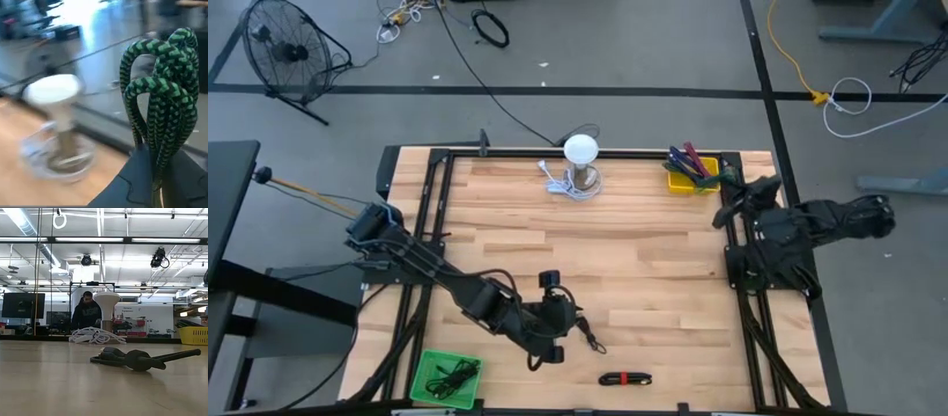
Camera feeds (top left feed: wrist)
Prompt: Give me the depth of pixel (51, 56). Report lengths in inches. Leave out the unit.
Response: 100.5

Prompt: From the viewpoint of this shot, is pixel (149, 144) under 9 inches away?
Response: yes

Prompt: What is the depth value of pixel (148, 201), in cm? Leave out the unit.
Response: 5.8

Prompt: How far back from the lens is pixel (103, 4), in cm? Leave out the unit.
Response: 554.2

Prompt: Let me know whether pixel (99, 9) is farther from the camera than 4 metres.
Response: yes

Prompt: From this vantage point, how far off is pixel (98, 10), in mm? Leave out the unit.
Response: 5633

